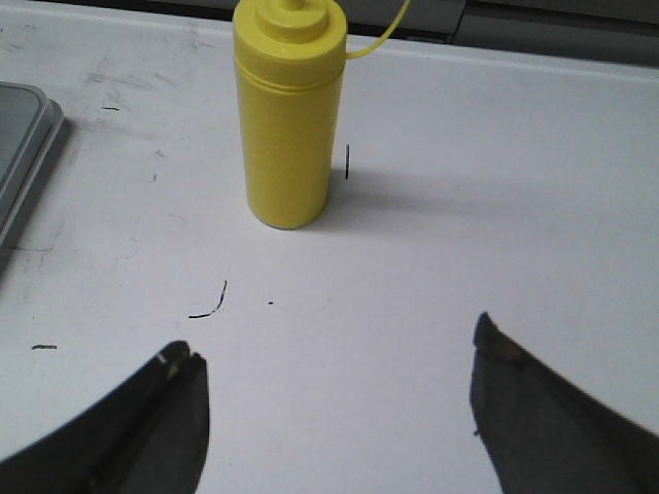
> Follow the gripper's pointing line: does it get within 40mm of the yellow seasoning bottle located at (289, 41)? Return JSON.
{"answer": false}
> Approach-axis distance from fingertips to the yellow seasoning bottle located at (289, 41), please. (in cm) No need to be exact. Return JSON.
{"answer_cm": 18}
